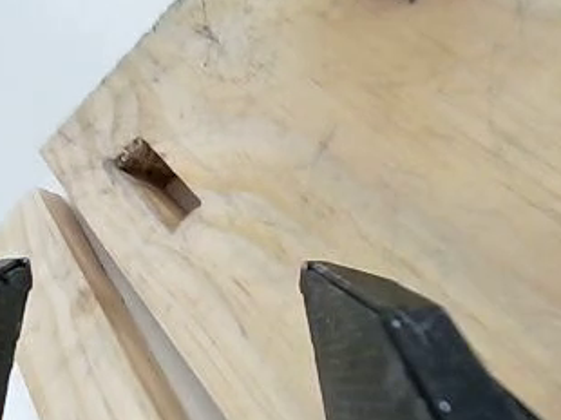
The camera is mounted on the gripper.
Along the viewing direction, how far away is point (66, 152)?
Answer:
It's about 21.3 cm away.
please estimate depth for point (511, 290)
Answer:
That's 12.5 cm.
Where along the depth axis is point (66, 239), counting from the camera?
Answer:
The depth is 19.8 cm.
From where the camera sits, does point (256, 38) lie nearer than point (402, 335)? Reply YES or NO.
Answer:
NO
between point (435, 326) and point (172, 53) which is further from camera
Answer:
Looks like point (172, 53).
Could you work out the distance between point (511, 290) and point (66, 152)?
Answer:
Just about 16.5 cm.
